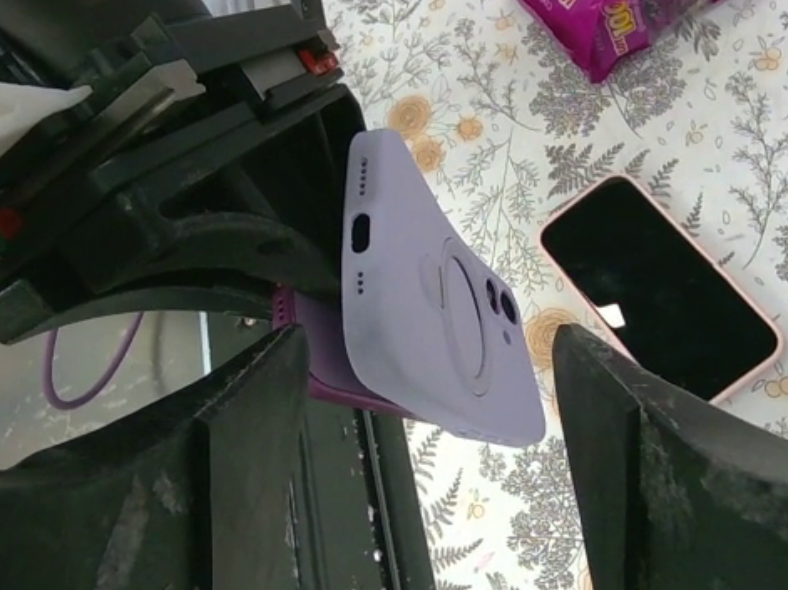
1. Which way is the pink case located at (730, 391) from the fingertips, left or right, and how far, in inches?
right by 6.5 inches
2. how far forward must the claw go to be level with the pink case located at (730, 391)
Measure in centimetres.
roughly 9.2 centimetres
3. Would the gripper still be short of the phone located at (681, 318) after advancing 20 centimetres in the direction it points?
nope
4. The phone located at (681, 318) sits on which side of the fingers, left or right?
right
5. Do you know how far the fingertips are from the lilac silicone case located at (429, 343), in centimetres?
roughly 3.6 centimetres
